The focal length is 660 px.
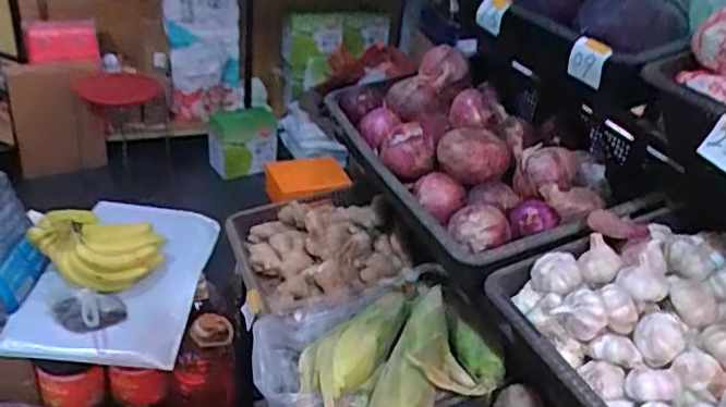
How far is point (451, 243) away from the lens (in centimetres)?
88.4

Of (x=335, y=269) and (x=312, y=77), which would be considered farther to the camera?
(x=312, y=77)

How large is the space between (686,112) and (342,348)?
0.55 metres

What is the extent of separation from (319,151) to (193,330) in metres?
1.15

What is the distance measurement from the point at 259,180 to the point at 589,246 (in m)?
1.91

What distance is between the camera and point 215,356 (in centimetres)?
156.1

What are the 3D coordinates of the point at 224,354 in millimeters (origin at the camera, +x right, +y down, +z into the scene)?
(-330, 358, 1558)

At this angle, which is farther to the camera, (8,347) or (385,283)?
(8,347)

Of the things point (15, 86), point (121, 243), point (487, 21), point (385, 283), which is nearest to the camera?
point (487, 21)

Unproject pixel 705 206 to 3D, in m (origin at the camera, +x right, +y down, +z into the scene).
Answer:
(0.442, 0.004, 0.847)

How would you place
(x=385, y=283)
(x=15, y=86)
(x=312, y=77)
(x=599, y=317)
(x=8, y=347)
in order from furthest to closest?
(x=312, y=77) > (x=15, y=86) > (x=8, y=347) > (x=385, y=283) > (x=599, y=317)

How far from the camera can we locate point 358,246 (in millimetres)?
1232

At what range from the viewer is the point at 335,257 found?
1.19m

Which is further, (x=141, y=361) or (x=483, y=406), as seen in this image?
(x=141, y=361)

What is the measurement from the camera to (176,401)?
1.60 meters

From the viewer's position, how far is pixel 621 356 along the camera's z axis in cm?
72.5

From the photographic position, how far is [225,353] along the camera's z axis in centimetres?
155.7

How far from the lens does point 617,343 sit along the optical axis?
73.6 centimetres

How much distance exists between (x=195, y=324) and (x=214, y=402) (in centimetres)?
22.3

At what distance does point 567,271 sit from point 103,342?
1040 mm

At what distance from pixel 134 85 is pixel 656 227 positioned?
6.600ft

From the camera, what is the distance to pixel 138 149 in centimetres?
267.2

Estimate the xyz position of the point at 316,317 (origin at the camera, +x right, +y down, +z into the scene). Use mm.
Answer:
(-80, 198, 1139)
